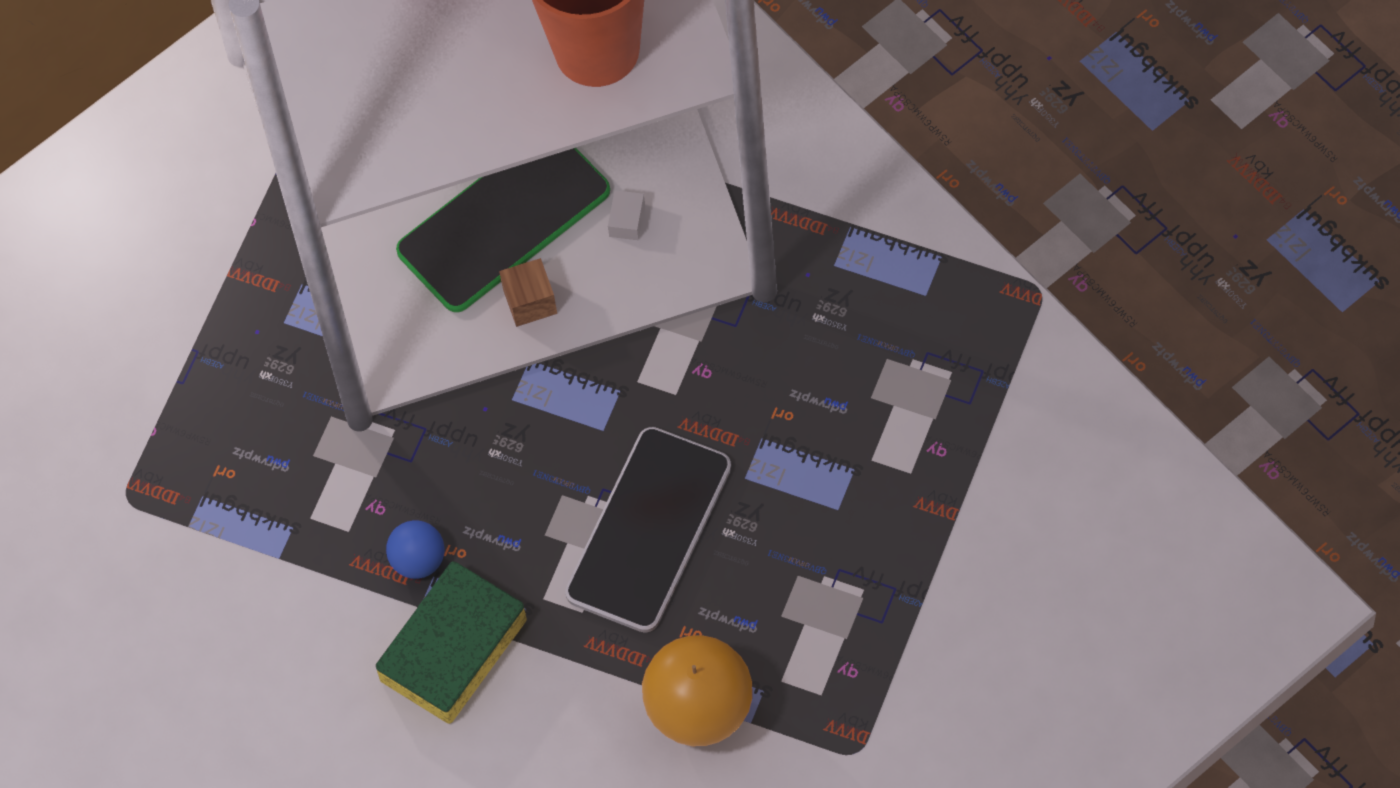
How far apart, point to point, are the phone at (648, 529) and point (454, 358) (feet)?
0.6 feet
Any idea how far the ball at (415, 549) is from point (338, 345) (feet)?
0.5 feet
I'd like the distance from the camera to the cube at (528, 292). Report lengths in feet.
10.8 feet
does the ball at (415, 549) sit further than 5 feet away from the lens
Yes
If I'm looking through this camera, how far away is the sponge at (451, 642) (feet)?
10.5 feet
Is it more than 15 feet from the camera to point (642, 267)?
No
